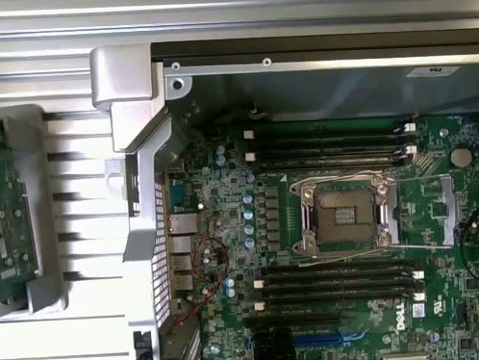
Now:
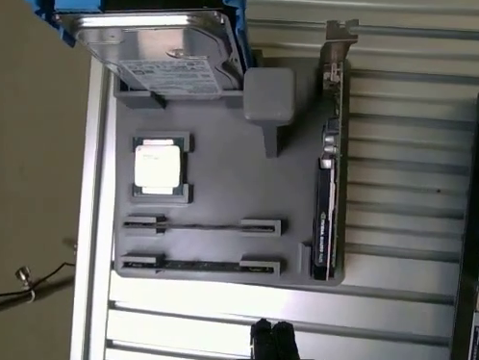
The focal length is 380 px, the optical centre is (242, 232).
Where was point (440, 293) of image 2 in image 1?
hidden
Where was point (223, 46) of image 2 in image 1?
out of view
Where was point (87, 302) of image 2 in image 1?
out of view
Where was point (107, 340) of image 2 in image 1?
out of view
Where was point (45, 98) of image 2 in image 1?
out of view
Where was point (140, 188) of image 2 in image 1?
out of view
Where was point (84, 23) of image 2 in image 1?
out of view
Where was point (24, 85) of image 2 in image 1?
out of view
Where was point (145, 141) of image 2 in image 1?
out of view
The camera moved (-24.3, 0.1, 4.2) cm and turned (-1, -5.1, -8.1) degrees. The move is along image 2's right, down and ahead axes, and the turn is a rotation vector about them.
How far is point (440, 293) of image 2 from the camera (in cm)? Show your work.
In image 1: hidden, so can't triangulate
Depth: about 34.3 cm
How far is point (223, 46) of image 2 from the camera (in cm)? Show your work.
In image 1: out of view, so can't triangulate
Depth: about 23.1 cm
